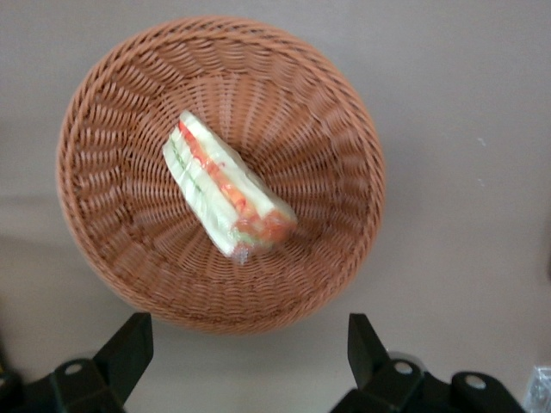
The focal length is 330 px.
<question>How far ahead, along the approach direction, is the basket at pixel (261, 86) from the gripper fingers? Tell me briefly.</question>
<answer>Approximately 17.0 centimetres.</answer>
